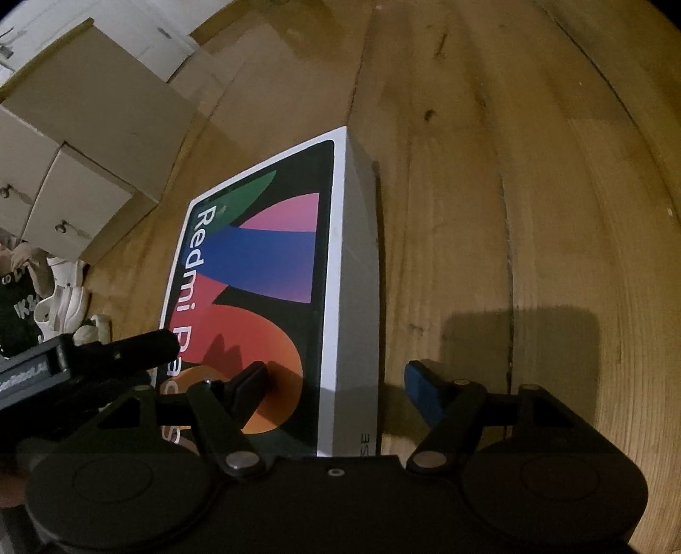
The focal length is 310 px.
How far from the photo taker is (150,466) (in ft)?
0.16

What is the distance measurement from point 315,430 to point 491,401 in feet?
0.22

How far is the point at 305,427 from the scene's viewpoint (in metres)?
0.12

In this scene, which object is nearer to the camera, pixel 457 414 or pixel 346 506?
pixel 346 506

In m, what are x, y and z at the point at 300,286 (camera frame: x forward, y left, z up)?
(0.147, 0.015, 0.005)

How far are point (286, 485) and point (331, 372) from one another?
74mm

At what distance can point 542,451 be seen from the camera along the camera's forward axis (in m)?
0.05

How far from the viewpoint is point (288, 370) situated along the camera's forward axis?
0.14m

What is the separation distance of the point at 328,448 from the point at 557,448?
0.276ft

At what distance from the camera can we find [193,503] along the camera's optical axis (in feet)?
0.13

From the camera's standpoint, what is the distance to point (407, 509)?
4.4 cm

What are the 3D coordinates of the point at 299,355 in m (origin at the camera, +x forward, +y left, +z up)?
(0.134, 0.014, -0.025)

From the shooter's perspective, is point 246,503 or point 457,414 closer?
point 246,503

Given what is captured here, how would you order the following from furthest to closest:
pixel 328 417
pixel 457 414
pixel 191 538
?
pixel 328 417 > pixel 457 414 > pixel 191 538

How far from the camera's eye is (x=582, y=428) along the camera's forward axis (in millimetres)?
56

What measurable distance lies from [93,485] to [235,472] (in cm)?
3.0

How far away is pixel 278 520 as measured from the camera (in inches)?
1.62

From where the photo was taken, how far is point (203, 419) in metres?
0.07

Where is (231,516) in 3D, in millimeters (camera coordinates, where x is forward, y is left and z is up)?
(41, 17, -36)

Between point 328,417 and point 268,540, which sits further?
point 328,417

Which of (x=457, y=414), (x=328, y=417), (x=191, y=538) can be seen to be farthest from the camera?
(x=328, y=417)

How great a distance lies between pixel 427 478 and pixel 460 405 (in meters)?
0.03

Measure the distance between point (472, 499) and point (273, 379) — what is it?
0.11m
